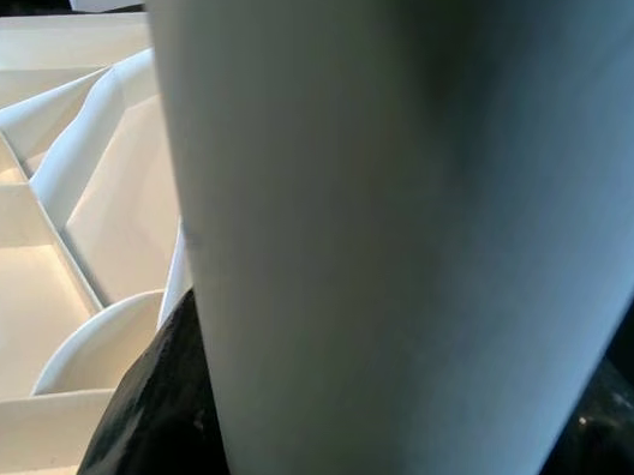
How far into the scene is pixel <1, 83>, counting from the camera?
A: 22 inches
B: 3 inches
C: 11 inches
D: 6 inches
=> C: 11 inches
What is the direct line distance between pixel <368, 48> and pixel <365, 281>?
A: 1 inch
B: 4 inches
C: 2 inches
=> A: 1 inch
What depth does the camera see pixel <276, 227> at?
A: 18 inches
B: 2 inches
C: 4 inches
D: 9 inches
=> B: 2 inches
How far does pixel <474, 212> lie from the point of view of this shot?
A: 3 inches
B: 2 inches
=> B: 2 inches
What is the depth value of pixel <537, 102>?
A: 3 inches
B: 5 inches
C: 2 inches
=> C: 2 inches
